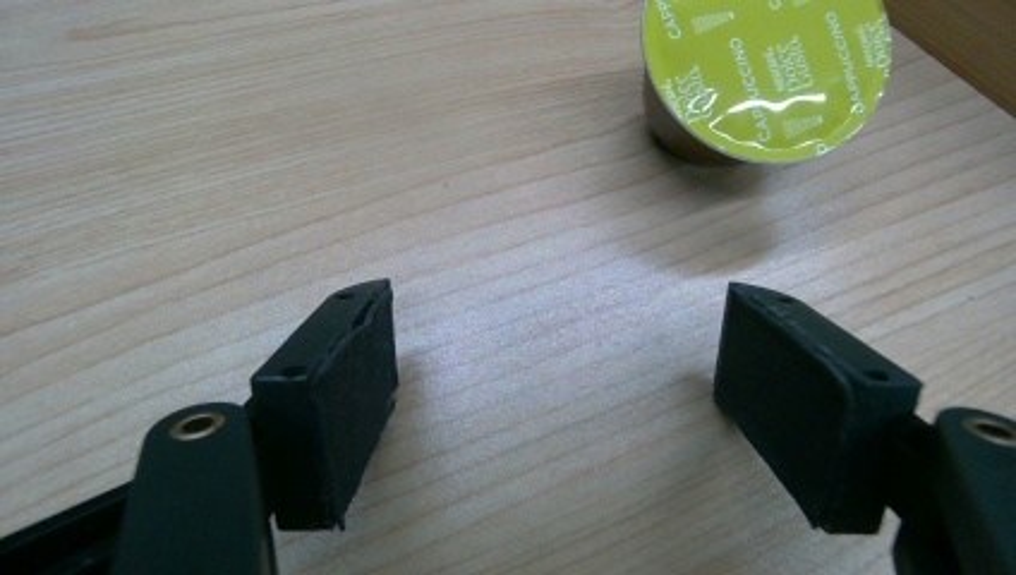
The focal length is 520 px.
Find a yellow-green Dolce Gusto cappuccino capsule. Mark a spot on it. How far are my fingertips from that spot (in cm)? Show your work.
Where the fingertips would meet: pixel (552, 322), depth ~ 11.4 cm
Yellow-green Dolce Gusto cappuccino capsule: pixel (767, 68), depth ~ 10.8 cm
Forward = object depth - fingertip depth = 10.8 - 11.4 = -0.6 cm
Right of the fingertips ~ 4.5 cm
Down from the fingertips ~ -5.3 cm
Distance = sqrt(forward**2 + right**2 + down**2) = sqrt((-0.6)**2 + 4.5**2 + (-5.3)**2) = 7.0 cm
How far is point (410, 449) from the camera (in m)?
0.102
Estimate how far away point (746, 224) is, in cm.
12.9
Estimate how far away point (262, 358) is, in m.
0.111
